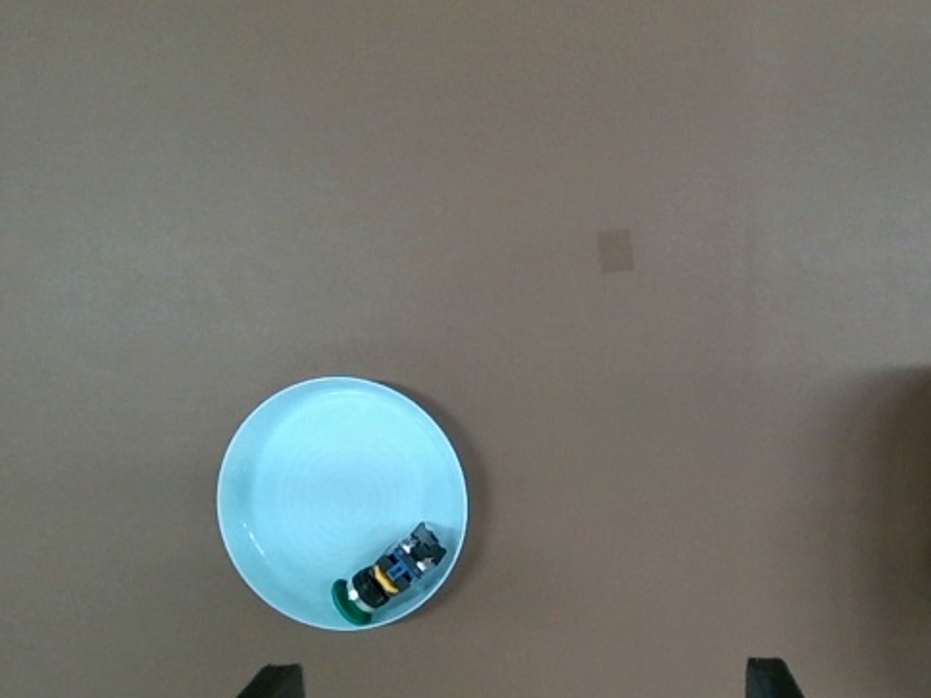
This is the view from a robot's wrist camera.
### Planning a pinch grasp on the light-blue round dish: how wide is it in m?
0.184 m

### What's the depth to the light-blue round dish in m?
0.550 m

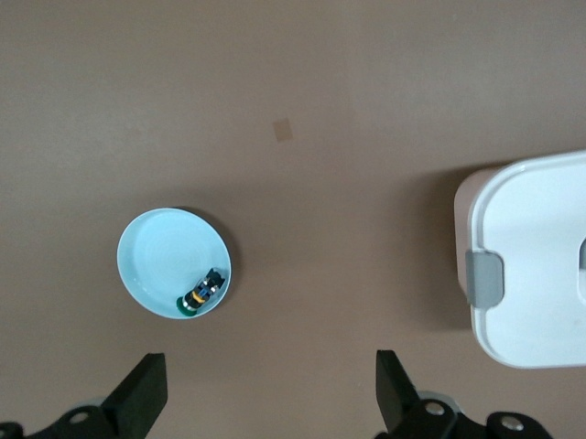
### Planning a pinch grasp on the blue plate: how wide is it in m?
0.184 m

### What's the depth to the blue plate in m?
0.565 m

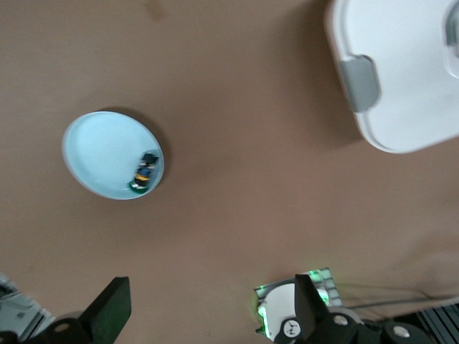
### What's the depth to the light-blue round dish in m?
0.529 m

